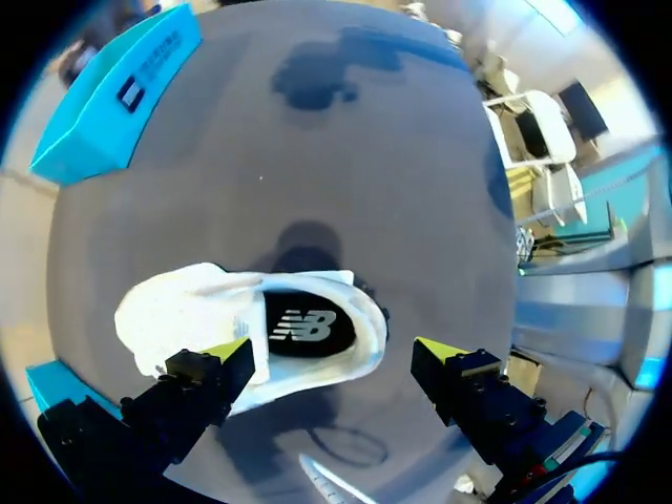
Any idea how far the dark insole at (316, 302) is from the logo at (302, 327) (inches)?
1.0

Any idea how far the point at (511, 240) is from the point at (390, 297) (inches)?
9.7

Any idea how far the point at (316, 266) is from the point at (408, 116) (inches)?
10.5

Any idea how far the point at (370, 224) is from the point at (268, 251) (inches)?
4.7

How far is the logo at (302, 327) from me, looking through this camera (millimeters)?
193

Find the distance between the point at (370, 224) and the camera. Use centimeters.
25.1

